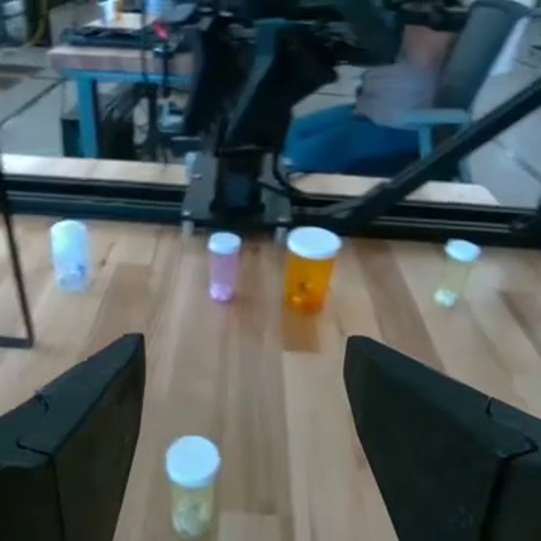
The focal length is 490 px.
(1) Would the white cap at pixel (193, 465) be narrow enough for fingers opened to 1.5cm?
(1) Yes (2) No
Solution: 2
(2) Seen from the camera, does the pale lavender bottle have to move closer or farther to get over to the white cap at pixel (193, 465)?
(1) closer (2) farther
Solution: 1
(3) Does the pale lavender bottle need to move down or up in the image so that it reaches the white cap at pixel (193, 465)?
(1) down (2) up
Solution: 1
